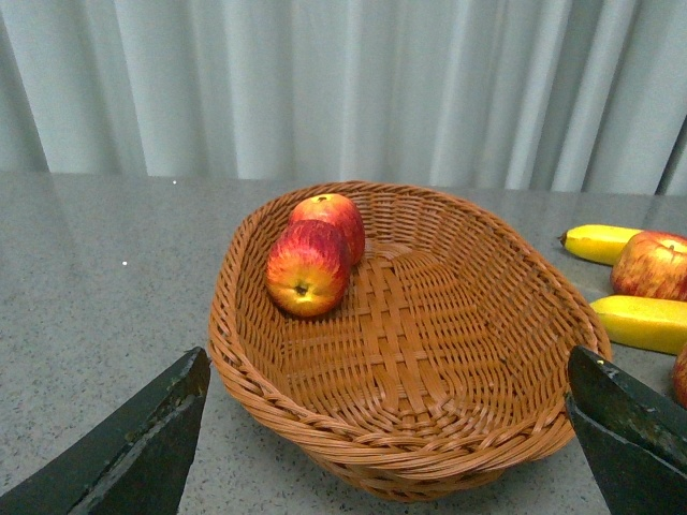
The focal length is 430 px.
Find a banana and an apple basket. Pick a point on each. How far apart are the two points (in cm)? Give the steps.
Banana: pixel (642, 322), depth ≈ 32.7 cm
Apple basket: pixel (425, 386), depth ≈ 27.2 cm
Difference across the image ≈ 18.1 cm
Depth difference = 32.7 - 27.2 = 5.5 cm
Straight-line distance = sqrt(difference across the image^2 + depth difference^2) = sqrt(18.1^2 + 5.5^2) = 18.9 cm
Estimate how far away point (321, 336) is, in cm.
32.0
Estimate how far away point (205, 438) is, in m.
0.25
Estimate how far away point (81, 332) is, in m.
0.34
